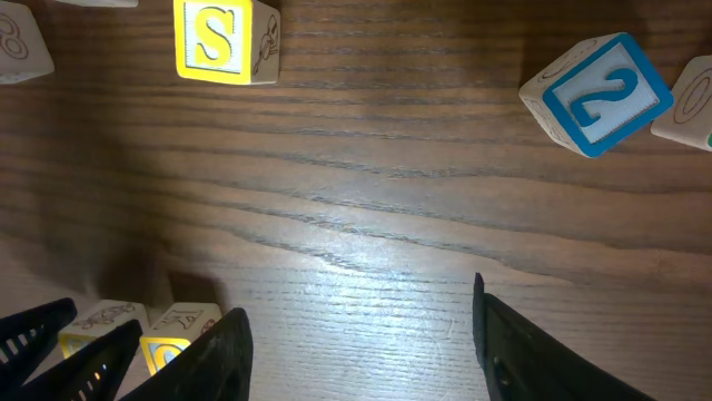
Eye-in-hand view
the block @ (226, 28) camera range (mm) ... 127
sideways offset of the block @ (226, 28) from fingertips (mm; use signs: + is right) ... -45
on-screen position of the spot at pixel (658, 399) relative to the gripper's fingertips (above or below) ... below
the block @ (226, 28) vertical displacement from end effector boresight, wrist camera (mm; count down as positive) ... -73
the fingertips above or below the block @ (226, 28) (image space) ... below
